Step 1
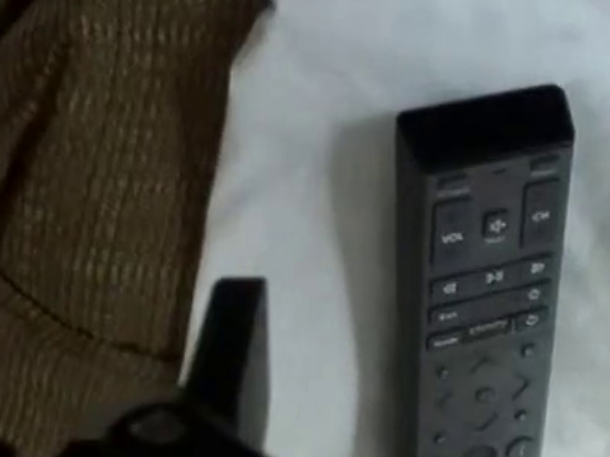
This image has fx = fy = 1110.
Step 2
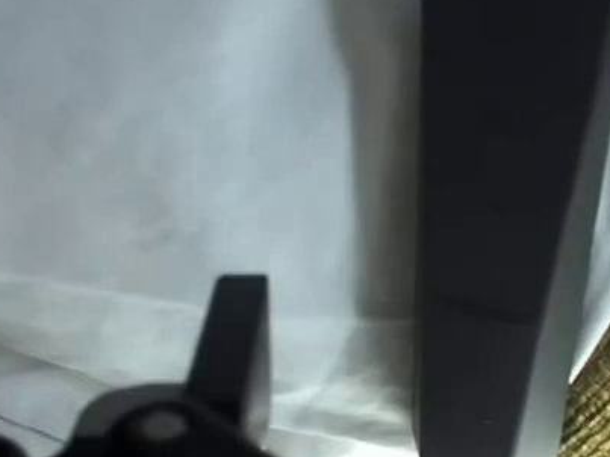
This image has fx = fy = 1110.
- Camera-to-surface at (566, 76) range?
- 24 centimeters
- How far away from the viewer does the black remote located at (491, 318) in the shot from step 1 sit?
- 30 centimeters
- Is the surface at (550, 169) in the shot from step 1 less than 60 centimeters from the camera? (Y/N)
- Y
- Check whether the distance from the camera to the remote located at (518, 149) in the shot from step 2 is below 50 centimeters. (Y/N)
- Y
